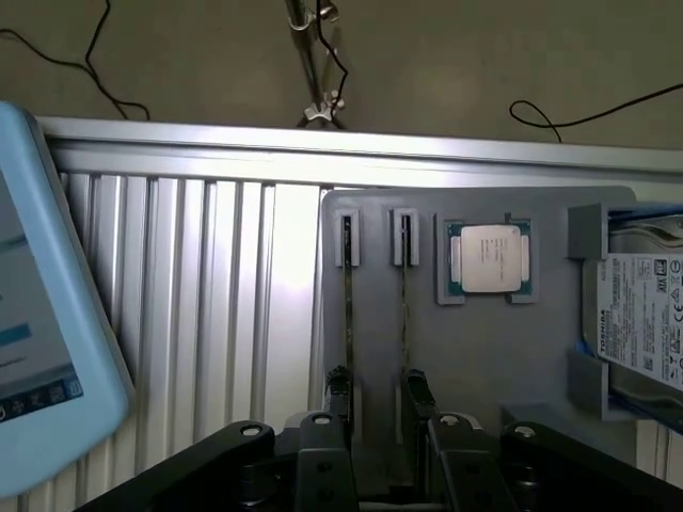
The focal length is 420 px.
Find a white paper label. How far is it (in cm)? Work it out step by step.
Position in the image: (638, 285)
Opposite edges: (640, 254), (640, 372)
Apparent size = 372 - 254 = 118 px
Real size ≈ 6.1 cm
Distance = focal length · real size / apparent size = 420 · 6.1 / 118 = 21.7 cm
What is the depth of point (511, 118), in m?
1.081
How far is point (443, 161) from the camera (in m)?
0.281
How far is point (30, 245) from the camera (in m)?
0.240
